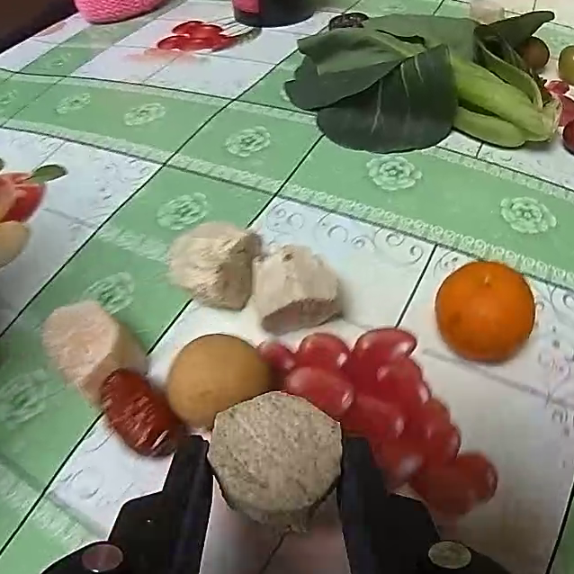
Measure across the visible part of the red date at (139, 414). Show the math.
Actual size ≈ 1.7 cm
Edge pixels: (118, 436), (160, 394)
Size in pixels = sqrt((160 - 118)^2 + (436 - 394)^2) = 59 px
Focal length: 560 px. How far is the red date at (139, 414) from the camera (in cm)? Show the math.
Depth = focal length * actual size / size in pixels = 560 * 1.7 / 59 = 16.1 cm
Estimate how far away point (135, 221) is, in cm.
22.1
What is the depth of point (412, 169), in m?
0.22
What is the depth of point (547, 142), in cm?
23.4
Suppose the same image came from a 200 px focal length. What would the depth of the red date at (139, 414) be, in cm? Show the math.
Depth = focal length * actual size / size in pixels = 200 * 1.7 / 59 = 5.8 cm
